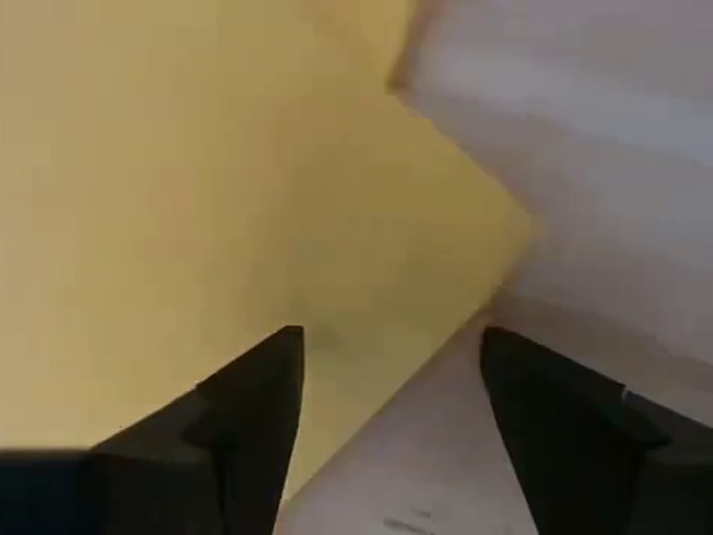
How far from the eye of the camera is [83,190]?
4.72 inches

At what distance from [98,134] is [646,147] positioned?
11.7 cm

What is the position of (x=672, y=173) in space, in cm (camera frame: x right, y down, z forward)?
(5.0, -1.5, 7.5)

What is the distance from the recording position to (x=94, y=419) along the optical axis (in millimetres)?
133

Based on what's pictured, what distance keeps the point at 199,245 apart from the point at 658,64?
0.10 m

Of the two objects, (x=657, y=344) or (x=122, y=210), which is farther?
(x=122, y=210)

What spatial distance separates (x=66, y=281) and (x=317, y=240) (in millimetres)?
71

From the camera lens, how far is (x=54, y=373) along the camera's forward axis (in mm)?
134

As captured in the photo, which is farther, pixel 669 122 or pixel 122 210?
pixel 122 210

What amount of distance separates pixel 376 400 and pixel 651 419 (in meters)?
0.06

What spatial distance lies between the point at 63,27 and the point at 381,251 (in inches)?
3.66

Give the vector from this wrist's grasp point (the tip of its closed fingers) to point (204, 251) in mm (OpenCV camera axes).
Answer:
(-47, -23, 6)

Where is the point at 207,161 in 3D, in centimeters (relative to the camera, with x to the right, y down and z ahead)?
(-3.4, -2.4, 11.0)

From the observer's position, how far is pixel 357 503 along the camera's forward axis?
0.393 ft

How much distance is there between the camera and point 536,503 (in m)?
0.08

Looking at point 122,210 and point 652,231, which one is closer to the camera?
point 652,231

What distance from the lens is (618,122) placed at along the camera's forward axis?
0.248 feet

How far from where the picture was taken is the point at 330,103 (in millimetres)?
100

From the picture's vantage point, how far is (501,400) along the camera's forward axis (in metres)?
0.10

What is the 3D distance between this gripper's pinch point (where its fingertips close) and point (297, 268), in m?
0.03

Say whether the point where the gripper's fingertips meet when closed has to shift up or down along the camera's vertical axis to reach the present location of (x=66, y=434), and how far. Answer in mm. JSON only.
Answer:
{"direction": "down", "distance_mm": 29}

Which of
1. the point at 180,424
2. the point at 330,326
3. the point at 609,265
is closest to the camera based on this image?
the point at 180,424

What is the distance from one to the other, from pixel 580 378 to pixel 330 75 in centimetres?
7.4

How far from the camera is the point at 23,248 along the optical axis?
12.8 centimetres

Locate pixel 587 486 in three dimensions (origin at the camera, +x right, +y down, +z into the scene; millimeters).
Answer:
(33, 32, 68)

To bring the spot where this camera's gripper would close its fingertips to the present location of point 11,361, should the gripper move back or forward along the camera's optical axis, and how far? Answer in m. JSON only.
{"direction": "forward", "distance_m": 0.028}

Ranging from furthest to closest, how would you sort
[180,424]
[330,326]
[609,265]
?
[330,326]
[609,265]
[180,424]
